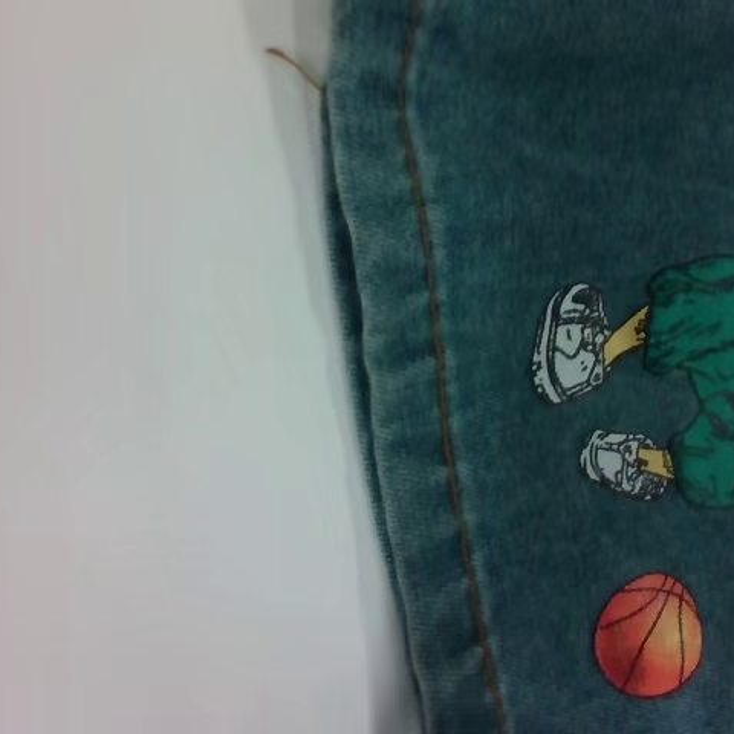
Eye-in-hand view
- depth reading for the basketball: 8 inches
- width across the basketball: 1 inch
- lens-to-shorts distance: 7 inches
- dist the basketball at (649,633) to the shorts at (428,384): 3 inches
